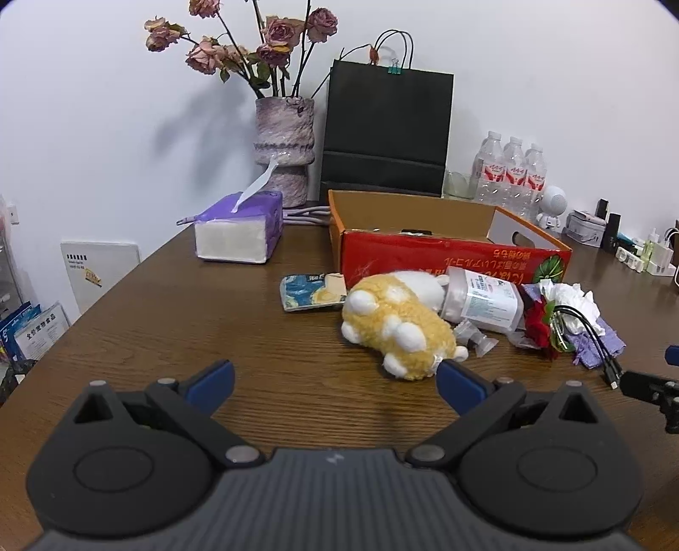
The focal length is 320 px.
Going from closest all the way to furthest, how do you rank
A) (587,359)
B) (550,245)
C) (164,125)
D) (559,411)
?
(559,411) < (587,359) < (550,245) < (164,125)

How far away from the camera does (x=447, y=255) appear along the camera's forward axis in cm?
34.1

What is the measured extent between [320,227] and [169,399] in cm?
50.0

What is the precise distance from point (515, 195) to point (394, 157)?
1.110 ft

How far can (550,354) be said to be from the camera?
26.2cm

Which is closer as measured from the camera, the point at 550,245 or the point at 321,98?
the point at 550,245

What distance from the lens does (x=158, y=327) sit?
0.279m

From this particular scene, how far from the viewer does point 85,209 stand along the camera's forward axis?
31.76 inches

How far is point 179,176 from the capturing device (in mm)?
759

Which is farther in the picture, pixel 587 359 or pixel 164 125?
pixel 164 125

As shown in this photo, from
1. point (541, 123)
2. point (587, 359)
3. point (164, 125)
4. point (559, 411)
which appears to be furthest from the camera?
point (164, 125)

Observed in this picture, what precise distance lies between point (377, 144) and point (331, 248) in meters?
0.277

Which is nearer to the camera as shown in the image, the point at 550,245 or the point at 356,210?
the point at 550,245

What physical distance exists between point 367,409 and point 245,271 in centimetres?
25.0

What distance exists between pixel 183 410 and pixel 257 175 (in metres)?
0.762

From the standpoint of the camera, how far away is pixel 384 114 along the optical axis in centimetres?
57.2

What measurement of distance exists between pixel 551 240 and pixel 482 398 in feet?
1.382

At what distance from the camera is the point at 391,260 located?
13.39 inches

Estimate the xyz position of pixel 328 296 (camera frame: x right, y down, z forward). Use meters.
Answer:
(-0.008, 0.012, 0.318)

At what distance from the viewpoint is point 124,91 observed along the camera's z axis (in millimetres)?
634

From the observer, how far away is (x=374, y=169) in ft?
2.038

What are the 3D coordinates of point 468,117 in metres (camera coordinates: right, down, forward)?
(0.322, -0.408, 0.649)

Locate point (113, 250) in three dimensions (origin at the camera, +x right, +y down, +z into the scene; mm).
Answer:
(-745, -114, 865)
